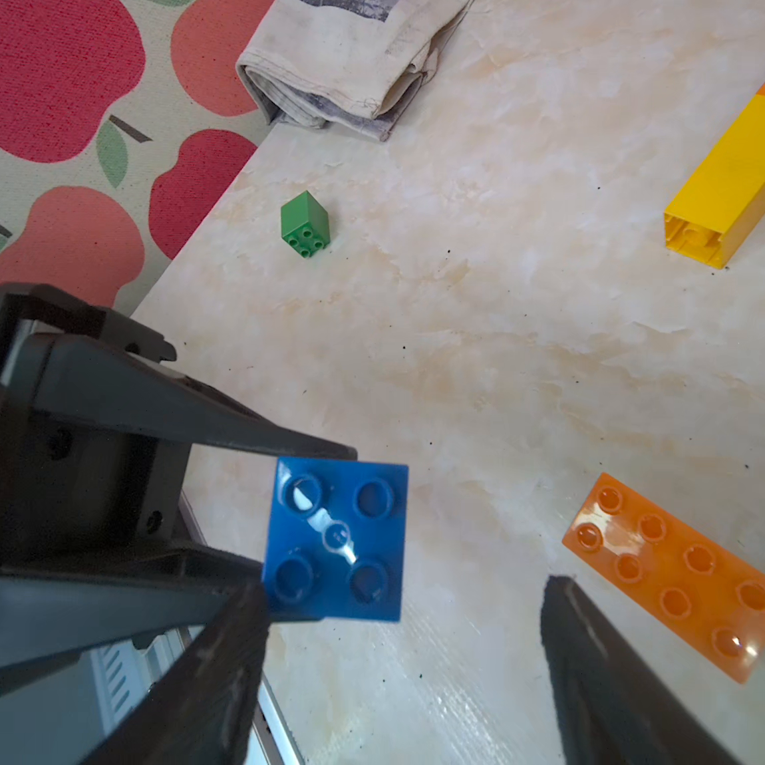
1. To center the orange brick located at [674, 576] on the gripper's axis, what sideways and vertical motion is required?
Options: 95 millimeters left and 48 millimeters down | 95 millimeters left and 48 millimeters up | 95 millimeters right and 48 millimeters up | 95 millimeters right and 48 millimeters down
95 millimeters right and 48 millimeters down
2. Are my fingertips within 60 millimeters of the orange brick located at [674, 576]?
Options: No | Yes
No
